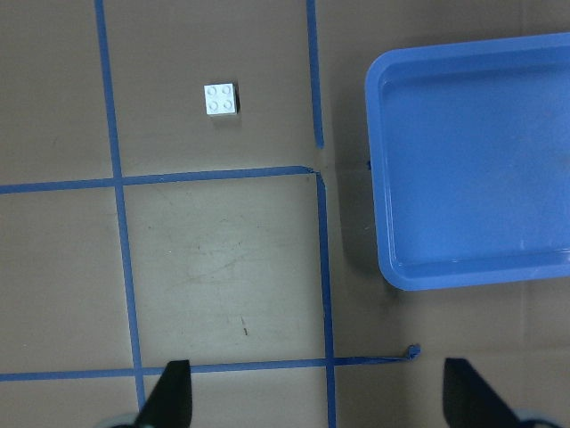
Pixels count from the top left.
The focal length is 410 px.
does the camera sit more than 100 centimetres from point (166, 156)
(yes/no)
No.
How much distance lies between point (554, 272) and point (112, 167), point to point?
52.6 centimetres.
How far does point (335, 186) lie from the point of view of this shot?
49.2 centimetres.
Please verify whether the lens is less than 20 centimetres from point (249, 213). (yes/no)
No.
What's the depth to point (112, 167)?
49.4 centimetres.
